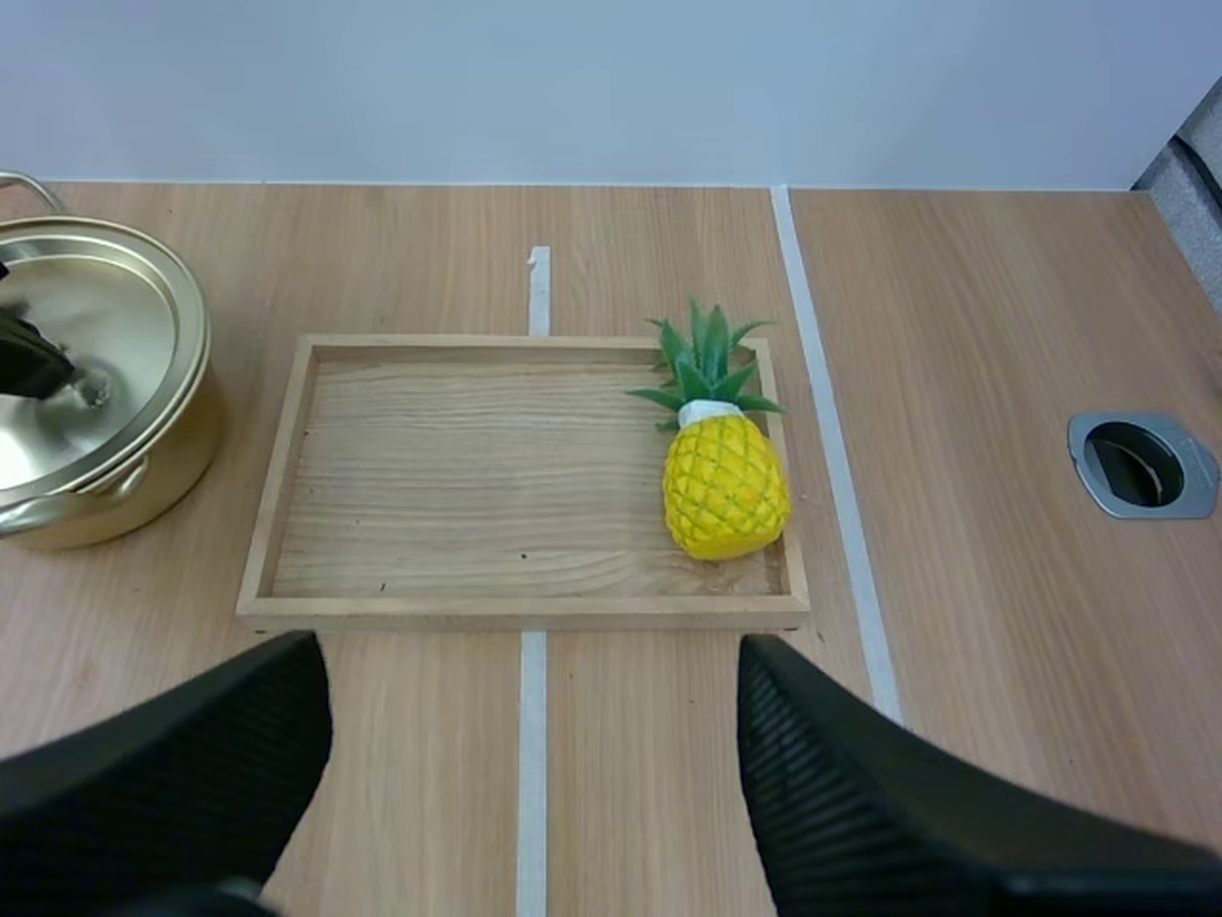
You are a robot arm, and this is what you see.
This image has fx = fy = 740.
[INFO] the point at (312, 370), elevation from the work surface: 0.7 inches
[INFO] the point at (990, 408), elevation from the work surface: 0.0 inches
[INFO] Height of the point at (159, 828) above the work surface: 10.4 inches
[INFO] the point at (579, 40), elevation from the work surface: 4.0 inches
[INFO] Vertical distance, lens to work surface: 13.8 inches
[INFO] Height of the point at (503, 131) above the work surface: 1.6 inches
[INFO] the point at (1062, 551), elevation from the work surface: 0.0 inches
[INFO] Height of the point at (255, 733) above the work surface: 9.8 inches
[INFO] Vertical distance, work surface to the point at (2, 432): 2.8 inches
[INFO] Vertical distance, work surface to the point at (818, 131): 1.7 inches
